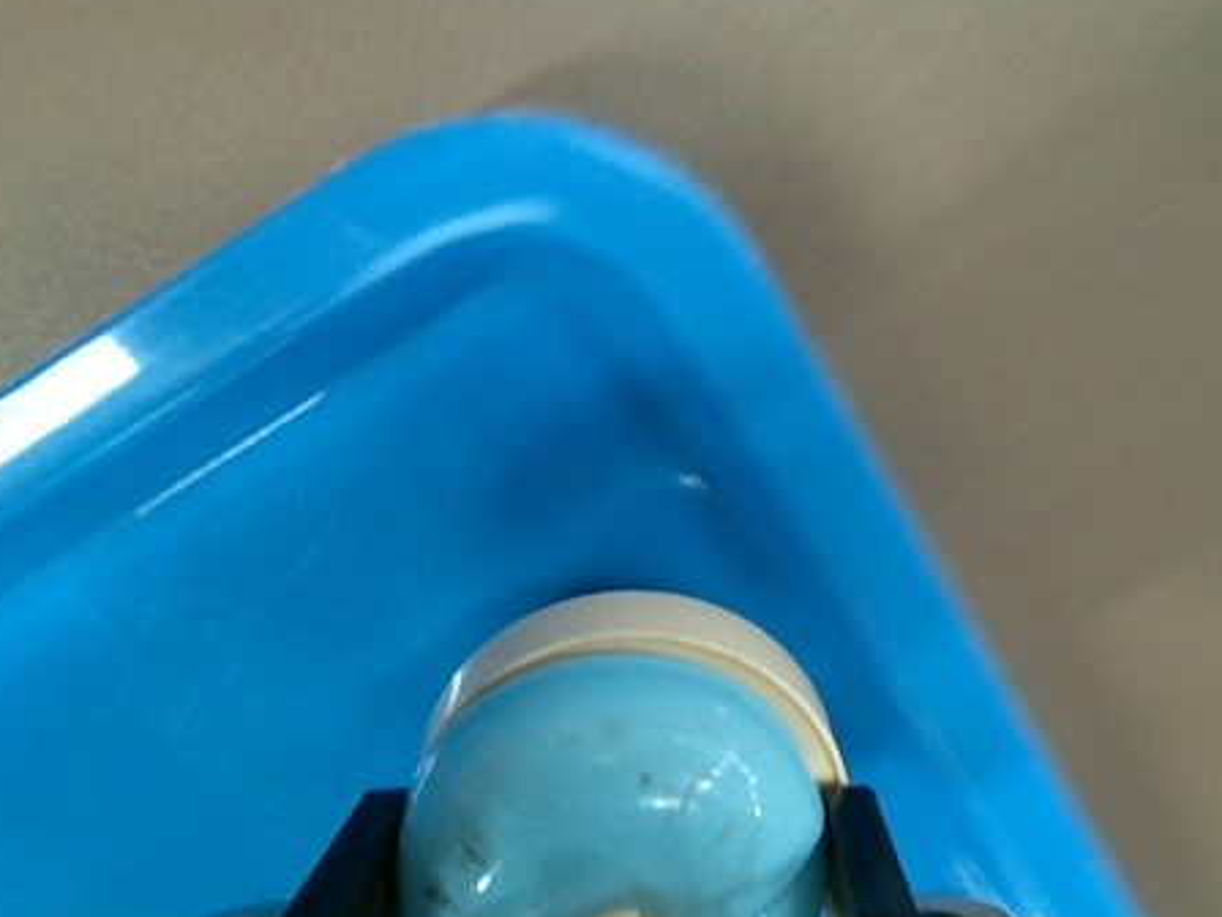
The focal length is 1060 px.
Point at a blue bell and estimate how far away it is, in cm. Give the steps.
Pixel: (617, 855)
Edges: (403, 821), (823, 844)
Apparent span = √((823 - 403)² + (844 - 821)²) = 421 px
Physical span ≈ 5.3 cm
Distance from the camera = focal length · physical span / apparent span = 1060 · 5.3 / 421 = 13.3 cm
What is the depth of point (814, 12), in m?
0.157
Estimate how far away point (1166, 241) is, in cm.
17.2
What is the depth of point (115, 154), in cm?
15.7
